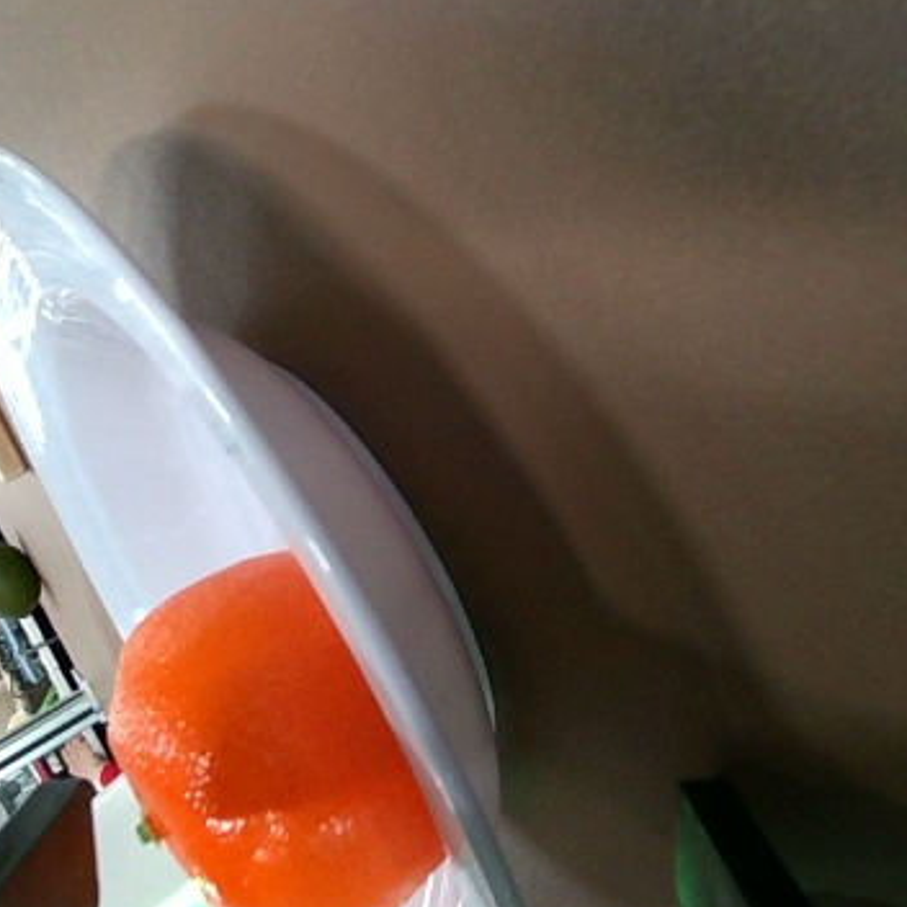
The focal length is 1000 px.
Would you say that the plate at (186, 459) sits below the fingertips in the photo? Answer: No.
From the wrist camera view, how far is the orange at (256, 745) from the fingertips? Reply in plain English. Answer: About 0.024m straight-line.
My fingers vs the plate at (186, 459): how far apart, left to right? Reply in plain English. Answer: Probably 0.056m to the left.
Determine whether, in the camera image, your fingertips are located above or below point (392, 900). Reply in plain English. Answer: In the camera image, the fingertips are above point (392, 900).
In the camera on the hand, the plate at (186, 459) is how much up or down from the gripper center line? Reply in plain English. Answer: Go 0.041m up.
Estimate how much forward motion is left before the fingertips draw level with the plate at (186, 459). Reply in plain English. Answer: 0.091m from the fingertips.
